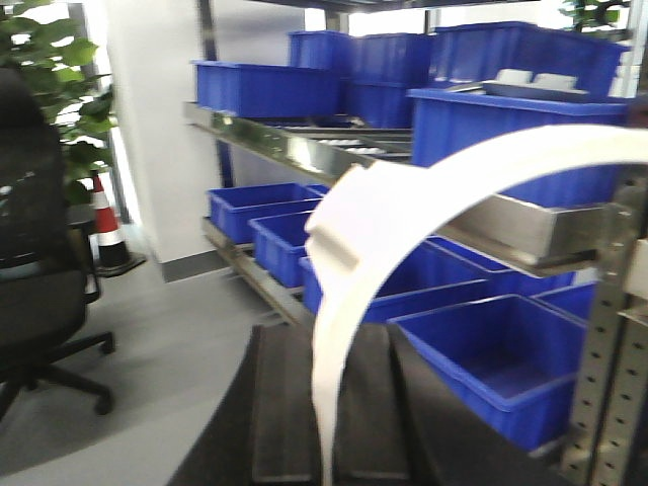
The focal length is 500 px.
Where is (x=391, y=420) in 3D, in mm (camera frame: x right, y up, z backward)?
(11, -32, -84)

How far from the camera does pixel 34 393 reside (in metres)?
1.949

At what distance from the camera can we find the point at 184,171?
7.899 feet

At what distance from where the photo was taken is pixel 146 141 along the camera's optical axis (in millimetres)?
2273

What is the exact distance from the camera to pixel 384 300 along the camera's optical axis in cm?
119.3

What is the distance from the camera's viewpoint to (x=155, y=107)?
7.374 ft

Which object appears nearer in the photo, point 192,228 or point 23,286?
point 23,286

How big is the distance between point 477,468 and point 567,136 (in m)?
0.058

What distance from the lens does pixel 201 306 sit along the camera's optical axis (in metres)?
2.462

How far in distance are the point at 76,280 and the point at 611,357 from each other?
159.0 cm

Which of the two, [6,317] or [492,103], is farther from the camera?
[6,317]

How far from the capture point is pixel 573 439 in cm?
92.0

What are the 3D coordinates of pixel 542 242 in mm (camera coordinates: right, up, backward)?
(345, -25, -789)

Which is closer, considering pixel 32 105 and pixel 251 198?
pixel 32 105

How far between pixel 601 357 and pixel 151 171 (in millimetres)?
1992

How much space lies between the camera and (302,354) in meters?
0.096

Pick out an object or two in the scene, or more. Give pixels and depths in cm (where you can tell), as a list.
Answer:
- plant (61, 91)
- white curved pipe (405, 193): 9.2 cm
- traffic cone (106, 228)
